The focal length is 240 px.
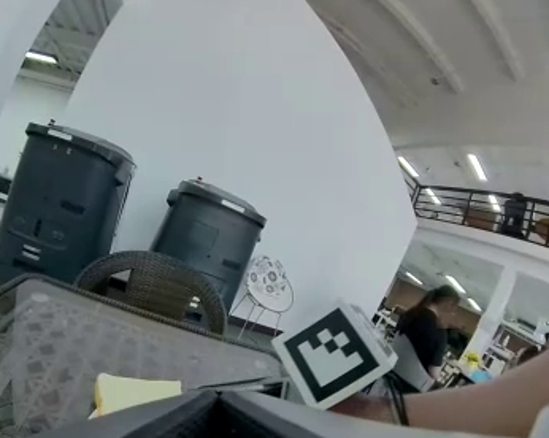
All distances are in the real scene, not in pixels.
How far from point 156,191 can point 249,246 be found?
3.128ft

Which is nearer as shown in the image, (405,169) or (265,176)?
(265,176)

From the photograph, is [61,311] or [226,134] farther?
[226,134]

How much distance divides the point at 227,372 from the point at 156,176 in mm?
1744

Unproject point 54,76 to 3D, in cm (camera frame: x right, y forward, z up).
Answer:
(-344.3, 288.1, 273.4)

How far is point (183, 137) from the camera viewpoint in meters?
1.850

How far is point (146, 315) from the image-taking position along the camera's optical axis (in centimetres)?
41.8

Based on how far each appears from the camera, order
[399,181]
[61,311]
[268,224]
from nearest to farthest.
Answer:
[61,311], [268,224], [399,181]

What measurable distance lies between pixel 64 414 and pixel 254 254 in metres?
2.051

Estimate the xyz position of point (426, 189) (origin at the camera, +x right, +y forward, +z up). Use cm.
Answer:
(374.4, 589.7, 83.7)

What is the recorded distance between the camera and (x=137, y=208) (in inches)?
67.46

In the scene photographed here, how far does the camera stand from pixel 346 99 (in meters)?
2.525

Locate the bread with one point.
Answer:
(130, 394)

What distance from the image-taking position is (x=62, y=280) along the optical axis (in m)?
0.856

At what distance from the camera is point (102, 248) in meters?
1.099

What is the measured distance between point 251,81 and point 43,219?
193.4cm

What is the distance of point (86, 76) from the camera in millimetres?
1465

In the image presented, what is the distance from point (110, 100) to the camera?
157.0 cm
